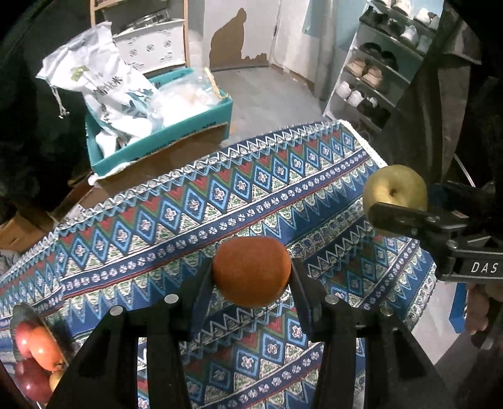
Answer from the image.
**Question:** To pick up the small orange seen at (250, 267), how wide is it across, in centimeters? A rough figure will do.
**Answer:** 4 centimeters.

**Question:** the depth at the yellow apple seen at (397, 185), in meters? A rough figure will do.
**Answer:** 0.11 meters.

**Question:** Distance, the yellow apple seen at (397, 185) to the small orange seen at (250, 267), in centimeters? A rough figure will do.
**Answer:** 12 centimeters.

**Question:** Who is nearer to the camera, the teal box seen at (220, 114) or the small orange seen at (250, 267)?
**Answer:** The small orange.

